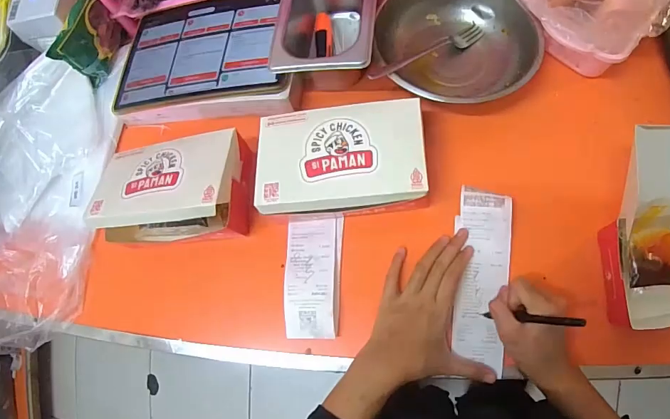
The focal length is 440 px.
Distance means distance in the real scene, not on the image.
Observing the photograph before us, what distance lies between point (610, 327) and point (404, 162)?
30.1 cm

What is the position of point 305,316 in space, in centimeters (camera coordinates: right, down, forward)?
(-3.3, 11.3, 46.0)

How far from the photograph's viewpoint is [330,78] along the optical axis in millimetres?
536

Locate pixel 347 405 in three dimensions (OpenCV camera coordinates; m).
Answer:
(0.006, 0.177, 0.372)

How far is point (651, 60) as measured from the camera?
18.47 inches

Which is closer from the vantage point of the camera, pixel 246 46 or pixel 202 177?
pixel 202 177

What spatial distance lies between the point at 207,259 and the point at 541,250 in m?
0.39

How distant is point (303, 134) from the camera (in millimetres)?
455

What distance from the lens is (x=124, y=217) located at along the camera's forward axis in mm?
429

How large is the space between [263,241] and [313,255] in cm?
6.4

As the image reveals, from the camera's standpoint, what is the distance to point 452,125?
0.50m

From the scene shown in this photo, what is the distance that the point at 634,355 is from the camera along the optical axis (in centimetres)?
39.7

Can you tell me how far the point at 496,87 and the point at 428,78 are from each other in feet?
0.29

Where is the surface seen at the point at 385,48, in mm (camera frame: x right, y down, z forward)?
(55, -204, 526)

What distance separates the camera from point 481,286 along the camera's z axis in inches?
17.60

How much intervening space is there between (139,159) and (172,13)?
0.24 m

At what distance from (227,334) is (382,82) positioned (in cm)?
35.6

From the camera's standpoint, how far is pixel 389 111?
447mm

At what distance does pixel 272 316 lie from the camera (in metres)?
0.48
